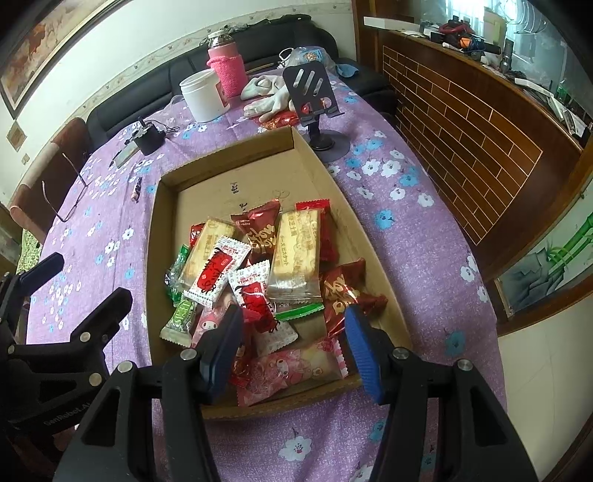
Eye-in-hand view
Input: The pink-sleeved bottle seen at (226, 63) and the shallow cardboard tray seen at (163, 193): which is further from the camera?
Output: pink-sleeved bottle
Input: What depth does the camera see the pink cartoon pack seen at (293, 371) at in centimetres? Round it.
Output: 15
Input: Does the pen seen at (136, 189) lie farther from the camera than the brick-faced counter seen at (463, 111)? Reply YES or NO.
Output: NO
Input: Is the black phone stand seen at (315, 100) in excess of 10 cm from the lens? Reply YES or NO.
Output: YES
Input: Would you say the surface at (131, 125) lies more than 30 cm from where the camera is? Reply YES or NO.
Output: YES
